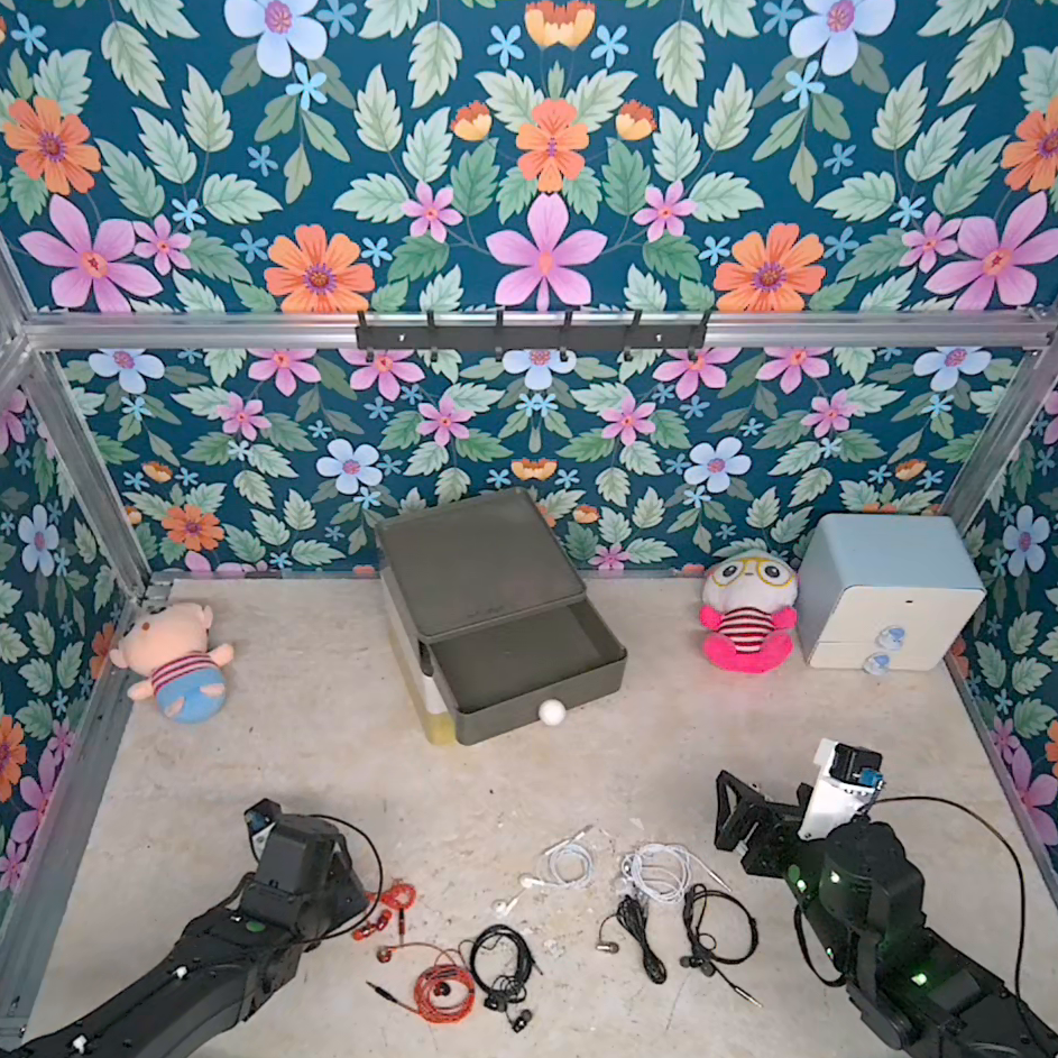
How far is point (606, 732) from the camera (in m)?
1.057
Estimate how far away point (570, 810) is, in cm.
99.1
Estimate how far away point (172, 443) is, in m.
1.088
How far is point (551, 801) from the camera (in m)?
0.992
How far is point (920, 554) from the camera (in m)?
1.037
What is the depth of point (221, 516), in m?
1.181
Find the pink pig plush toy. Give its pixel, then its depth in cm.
(166, 643), 105.7 cm
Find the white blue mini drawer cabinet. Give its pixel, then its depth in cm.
(875, 594), 100.8 cm
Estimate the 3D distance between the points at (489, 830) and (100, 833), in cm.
45.5
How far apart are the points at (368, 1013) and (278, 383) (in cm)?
74.1
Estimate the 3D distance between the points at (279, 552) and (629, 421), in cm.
54.7
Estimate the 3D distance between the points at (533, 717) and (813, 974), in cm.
35.0
